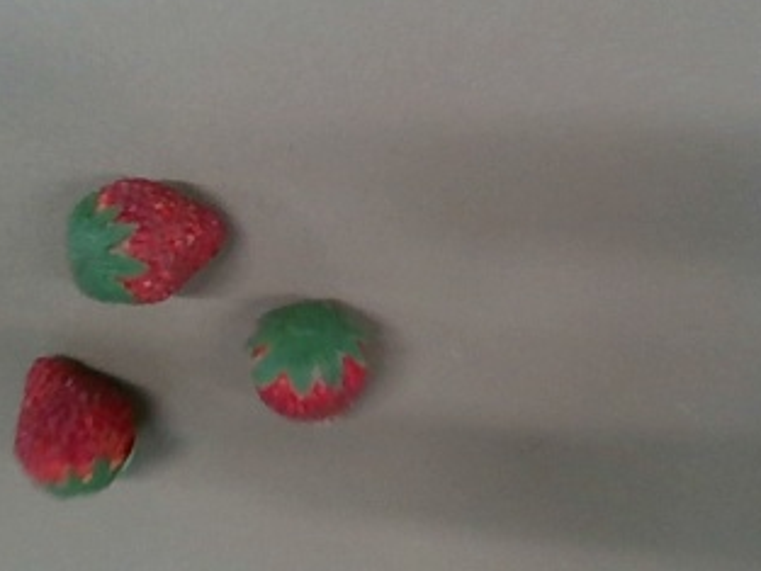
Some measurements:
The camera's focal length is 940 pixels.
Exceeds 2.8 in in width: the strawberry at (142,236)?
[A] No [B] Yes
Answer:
[A] No
